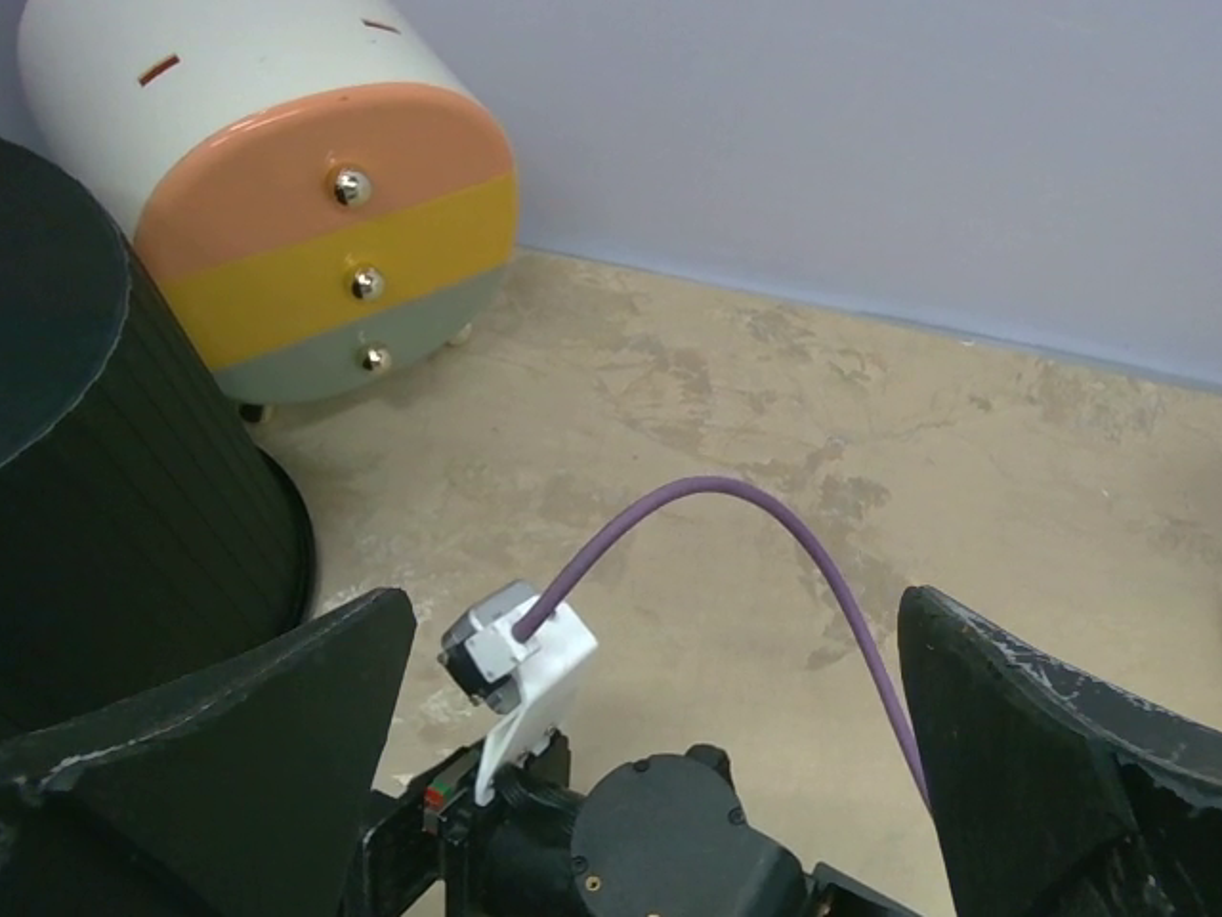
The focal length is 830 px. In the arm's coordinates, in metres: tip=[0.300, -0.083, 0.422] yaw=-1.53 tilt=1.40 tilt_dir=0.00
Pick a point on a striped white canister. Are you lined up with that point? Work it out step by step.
Striped white canister: pixel (296, 213)
Going straight down, the gripper lands at: (550, 799)
Error right in the picture ≈ -0.159 m
Error up in the picture ≈ 0.283 m
Picture right, in the arm's axes = (cos(yaw), sin(yaw)) = (cos(-1.53), sin(-1.53)) = (0.041, -0.999)
Picture up, in the arm's axes = (-sin(yaw), cos(yaw)) = (0.999, 0.041)
Move = error right × picture right + error up × picture up = -0.159 × (0.041, -0.999) + 0.283 × (0.999, 0.041) = (0.276, 0.170) m
New position = tip + move = (0.300, -0.083) + (0.276, 0.170) = (0.576, 0.087) m
Length of the move = √(0.276² + 0.170²) = 0.324 m
Lined up (within 0.02 m)? 0.324 ≥ 0.02, so no
